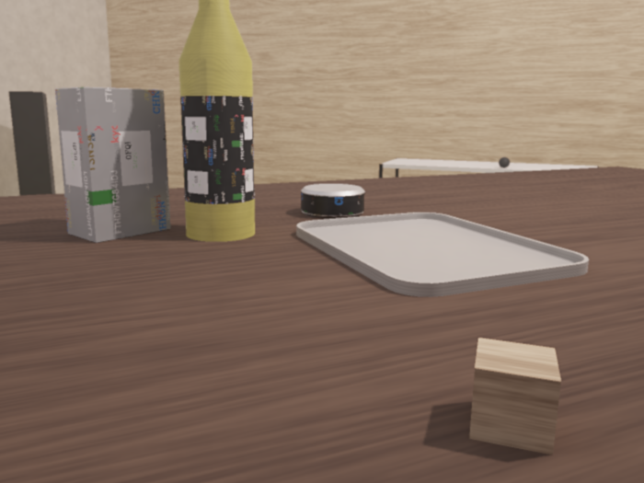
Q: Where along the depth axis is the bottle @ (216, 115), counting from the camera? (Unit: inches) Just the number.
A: 21.3
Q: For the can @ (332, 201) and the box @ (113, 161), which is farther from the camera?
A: can
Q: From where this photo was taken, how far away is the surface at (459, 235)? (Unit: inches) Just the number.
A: 23.7
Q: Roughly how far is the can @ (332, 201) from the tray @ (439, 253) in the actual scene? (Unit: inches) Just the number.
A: 8.0
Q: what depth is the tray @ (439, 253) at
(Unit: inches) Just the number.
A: 20.6
